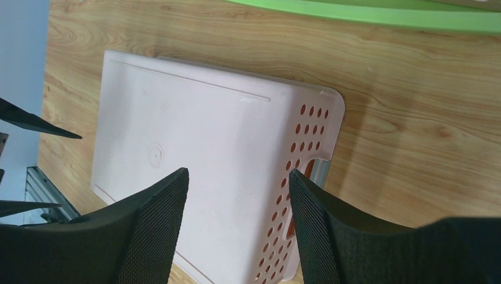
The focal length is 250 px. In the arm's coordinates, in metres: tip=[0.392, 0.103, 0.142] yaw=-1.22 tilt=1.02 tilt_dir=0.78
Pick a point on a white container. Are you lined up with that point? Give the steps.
White container: at (238, 125)
Spot straight below the gripper: (271, 168)
Error right in the picture ≈ -0.026 m
Error up in the picture ≈ 0.032 m
Picture right, in the arm's axes = (cos(yaw), sin(yaw)) = (cos(-1.22), sin(-1.22)) = (0.344, -0.939)
Picture up, in the arm's axes = (-sin(yaw), cos(yaw)) = (0.939, 0.344)
Move = error right · picture right + error up · picture up = -0.026 · (0.344, -0.939) + 0.032 · (0.939, 0.344) = (0.021, 0.035) m
New position = tip + move = (0.392, 0.103) + (0.021, 0.035) = (0.413, 0.138) m
Distance to move = √(0.021² + 0.035²) = 0.041 m
Lined up (within 0.02 m)? 0.041 ≥ 0.02, so no
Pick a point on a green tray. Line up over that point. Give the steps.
Green tray: at (415, 14)
Spot straight below the gripper: (271, 168)
Error right in the picture ≈ 0.089 m
Error up in the picture ≈ 0.086 m
Picture right, in the arm's axes = (cos(yaw), sin(yaw)) = (cos(-1.22), sin(-1.22)) = (0.344, -0.939)
Picture up, in the arm's axes = (-sin(yaw), cos(yaw)) = (0.939, 0.344)
Move = error right · picture right + error up · picture up = 0.089 · (0.344, -0.939) + 0.086 · (0.939, 0.344) = (0.111, -0.054) m
New position = tip + move = (0.392, 0.103) + (0.111, -0.054) = (0.503, 0.049) m
Distance to move = √(0.111² + (-0.054)²) = 0.123 m
Lined up before moving (within 0.02 m)? 0.123 ≥ 0.02, so no
